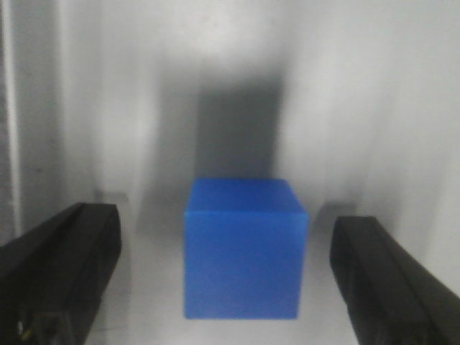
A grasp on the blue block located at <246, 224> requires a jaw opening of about 3.3 centimetres.
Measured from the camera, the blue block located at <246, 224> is 9.9 centimetres away.
